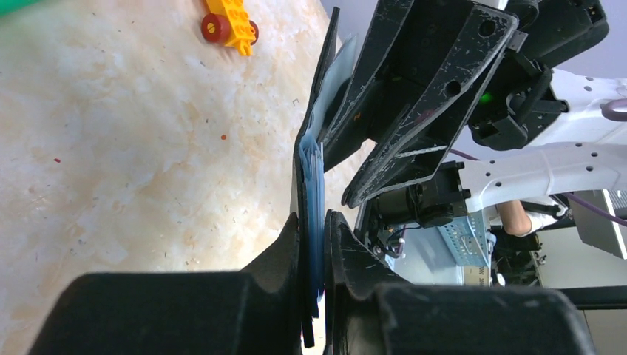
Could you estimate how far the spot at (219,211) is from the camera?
28.4 centimetres.

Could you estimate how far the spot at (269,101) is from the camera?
38.7 centimetres.

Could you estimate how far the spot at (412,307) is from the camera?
3.4 centimetres.

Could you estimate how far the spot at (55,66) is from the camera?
20.3 centimetres.

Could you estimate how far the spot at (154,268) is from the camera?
22.4 centimetres.

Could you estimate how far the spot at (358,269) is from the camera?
8.5 centimetres.

